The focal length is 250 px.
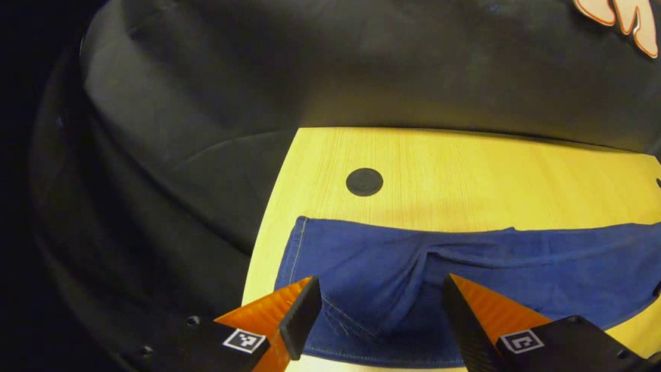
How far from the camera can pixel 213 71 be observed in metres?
0.315

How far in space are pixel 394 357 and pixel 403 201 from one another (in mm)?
217

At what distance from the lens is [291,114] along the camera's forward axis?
0.375 m

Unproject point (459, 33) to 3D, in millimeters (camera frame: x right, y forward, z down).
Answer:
(142, 207, -213)

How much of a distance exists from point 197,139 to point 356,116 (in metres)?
0.311

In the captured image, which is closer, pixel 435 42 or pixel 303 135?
pixel 435 42

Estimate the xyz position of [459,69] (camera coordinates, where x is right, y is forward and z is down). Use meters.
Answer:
(0.161, 0.252, -0.179)

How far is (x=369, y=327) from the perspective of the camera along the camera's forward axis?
203 millimetres

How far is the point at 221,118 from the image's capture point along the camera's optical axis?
395 millimetres

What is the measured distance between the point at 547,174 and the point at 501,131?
0.401ft

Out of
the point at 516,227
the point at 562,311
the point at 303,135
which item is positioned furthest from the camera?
the point at 303,135

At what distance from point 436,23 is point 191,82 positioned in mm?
388

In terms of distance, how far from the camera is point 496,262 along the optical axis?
21.8 centimetres

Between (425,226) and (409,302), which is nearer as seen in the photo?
(409,302)

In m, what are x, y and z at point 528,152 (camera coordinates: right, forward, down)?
(0.356, 0.329, -0.071)

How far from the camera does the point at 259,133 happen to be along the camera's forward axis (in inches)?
16.41

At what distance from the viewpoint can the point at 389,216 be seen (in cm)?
29.2

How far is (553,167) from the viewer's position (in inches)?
11.73

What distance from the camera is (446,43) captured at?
22.5cm

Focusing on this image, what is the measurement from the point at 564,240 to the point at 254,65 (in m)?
0.524

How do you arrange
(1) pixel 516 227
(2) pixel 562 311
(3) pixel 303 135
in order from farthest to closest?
(3) pixel 303 135, (1) pixel 516 227, (2) pixel 562 311

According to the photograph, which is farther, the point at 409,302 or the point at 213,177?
the point at 213,177

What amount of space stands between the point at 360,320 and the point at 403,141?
308mm
